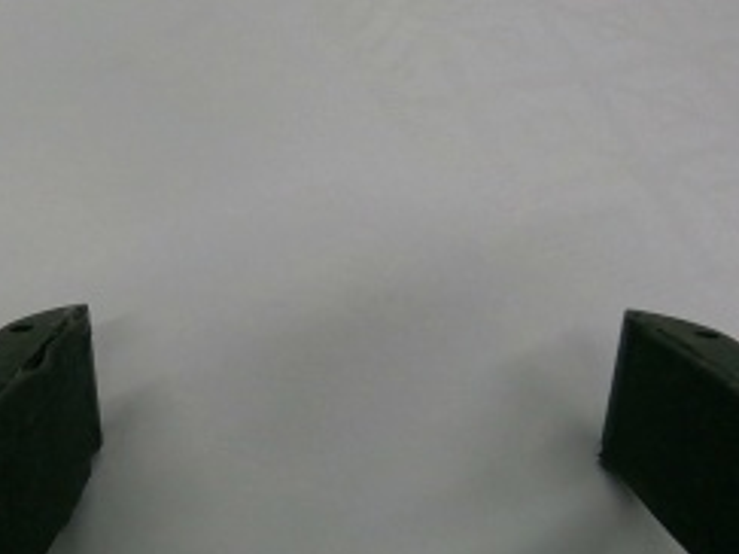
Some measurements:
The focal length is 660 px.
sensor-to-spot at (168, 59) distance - 148 millimetres.
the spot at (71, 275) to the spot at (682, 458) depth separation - 39 millimetres.
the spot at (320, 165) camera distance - 136 millimetres.
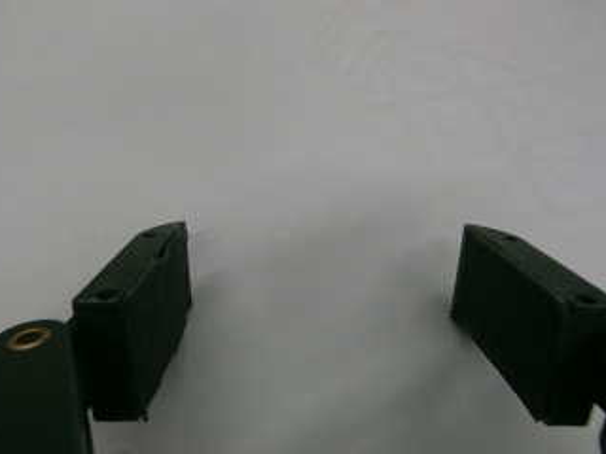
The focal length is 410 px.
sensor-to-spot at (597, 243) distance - 123 millimetres.
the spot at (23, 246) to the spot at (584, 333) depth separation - 52 millimetres.
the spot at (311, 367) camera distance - 103 millimetres.
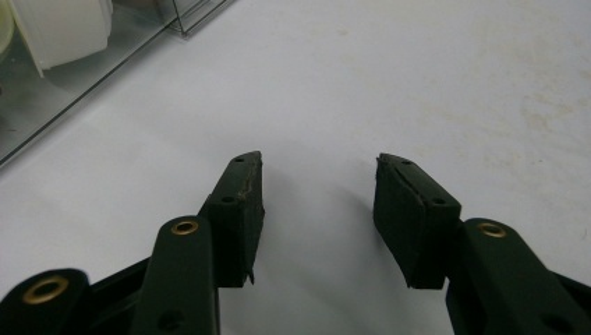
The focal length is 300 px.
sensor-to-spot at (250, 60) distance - 152 millimetres.
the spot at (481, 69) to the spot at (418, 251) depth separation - 84 millimetres.
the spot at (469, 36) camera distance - 168 millimetres.
